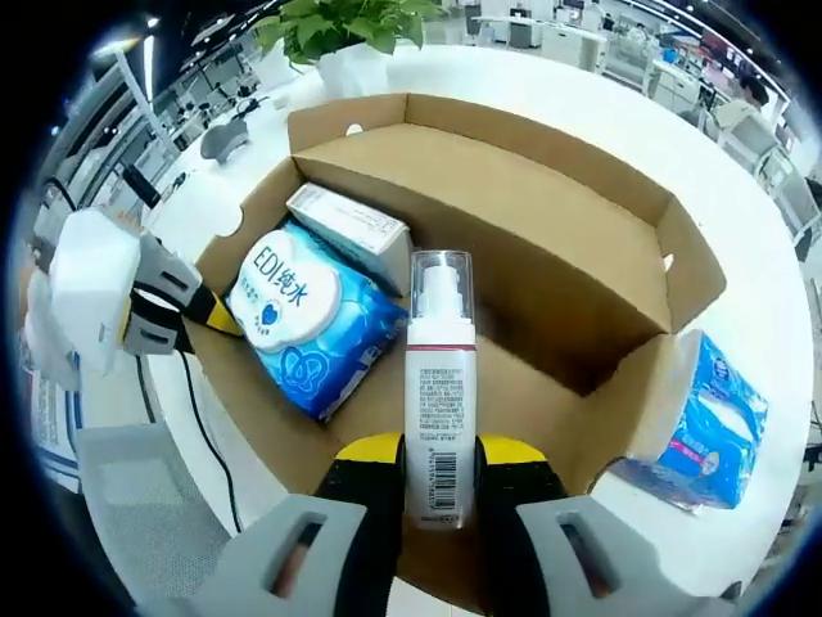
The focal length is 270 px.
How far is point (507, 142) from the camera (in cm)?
21.1
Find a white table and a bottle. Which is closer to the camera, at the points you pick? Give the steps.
White table: pixel (540, 97), depth ~ 34.5 cm
Bottle: pixel (439, 373), depth ~ 9.8 cm
Comparison: 9.8 < 34.5
Closer: bottle
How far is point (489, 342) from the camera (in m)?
0.187
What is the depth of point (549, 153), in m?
0.196
